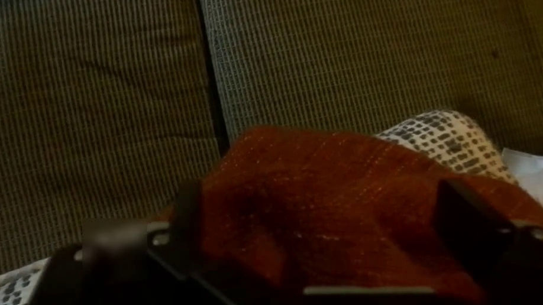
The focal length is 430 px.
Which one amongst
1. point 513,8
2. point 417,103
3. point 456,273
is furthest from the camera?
point 513,8

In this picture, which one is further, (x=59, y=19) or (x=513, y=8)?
(x=513, y=8)

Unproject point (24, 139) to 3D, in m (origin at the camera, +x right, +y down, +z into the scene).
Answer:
(-0.242, -0.012, 0.408)

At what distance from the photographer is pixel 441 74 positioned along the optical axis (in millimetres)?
471

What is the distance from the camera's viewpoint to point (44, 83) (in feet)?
1.362

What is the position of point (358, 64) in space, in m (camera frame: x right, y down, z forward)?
(0.089, -0.091, 0.454)

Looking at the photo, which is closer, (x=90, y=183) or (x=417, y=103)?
(x=90, y=183)

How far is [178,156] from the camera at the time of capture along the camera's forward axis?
0.442 m

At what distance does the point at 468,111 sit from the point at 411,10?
123 mm

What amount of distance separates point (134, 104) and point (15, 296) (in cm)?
22.0

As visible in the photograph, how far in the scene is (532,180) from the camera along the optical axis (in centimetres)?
45.4

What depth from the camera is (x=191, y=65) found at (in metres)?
0.450

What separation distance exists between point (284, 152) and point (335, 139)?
0.126 ft

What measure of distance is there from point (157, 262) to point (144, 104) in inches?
13.99

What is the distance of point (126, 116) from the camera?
1.415 feet

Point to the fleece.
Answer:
(320,177)

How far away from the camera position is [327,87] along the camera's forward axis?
446 mm

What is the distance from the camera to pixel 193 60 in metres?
0.451
